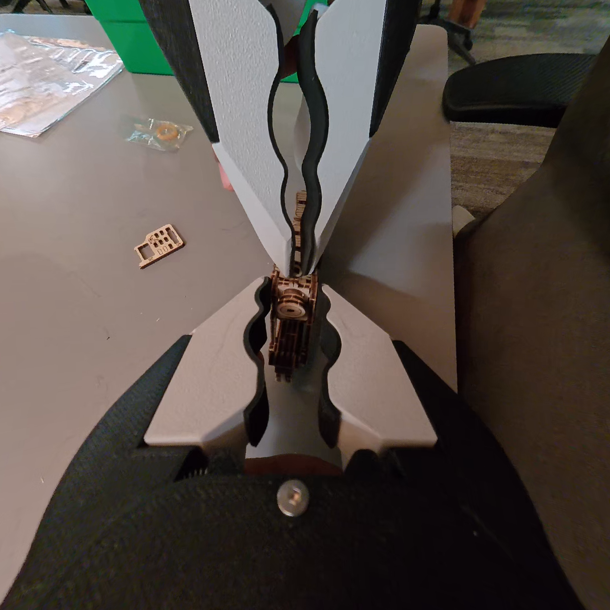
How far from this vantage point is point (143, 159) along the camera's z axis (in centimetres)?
27.4

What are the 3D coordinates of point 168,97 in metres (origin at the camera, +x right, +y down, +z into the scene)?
(-0.163, -0.246, 0.327)

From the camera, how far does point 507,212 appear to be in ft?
0.691

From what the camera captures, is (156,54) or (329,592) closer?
(329,592)

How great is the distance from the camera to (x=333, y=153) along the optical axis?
4.33 inches

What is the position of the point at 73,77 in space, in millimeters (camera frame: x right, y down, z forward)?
(-303, -296, 357)

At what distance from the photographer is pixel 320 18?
0.296 feet

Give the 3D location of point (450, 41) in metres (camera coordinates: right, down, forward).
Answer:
(0.910, -1.645, 1.785)

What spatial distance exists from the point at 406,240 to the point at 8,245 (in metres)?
0.329

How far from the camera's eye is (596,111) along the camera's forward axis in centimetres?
15.7

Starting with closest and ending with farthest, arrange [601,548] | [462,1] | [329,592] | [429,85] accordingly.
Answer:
[329,592]
[601,548]
[429,85]
[462,1]

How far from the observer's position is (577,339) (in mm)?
134

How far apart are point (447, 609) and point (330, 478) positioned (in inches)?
0.90

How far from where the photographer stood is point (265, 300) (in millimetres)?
122

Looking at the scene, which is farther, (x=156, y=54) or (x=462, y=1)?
(x=462, y=1)

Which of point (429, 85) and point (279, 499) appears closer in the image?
point (279, 499)

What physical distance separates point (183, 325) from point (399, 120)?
294 millimetres

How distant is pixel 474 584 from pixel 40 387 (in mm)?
232

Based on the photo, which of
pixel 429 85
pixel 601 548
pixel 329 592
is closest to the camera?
pixel 329 592

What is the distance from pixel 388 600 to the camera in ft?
0.126

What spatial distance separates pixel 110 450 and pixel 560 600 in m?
0.085

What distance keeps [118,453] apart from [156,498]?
17 mm

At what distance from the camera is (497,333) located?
16.3cm
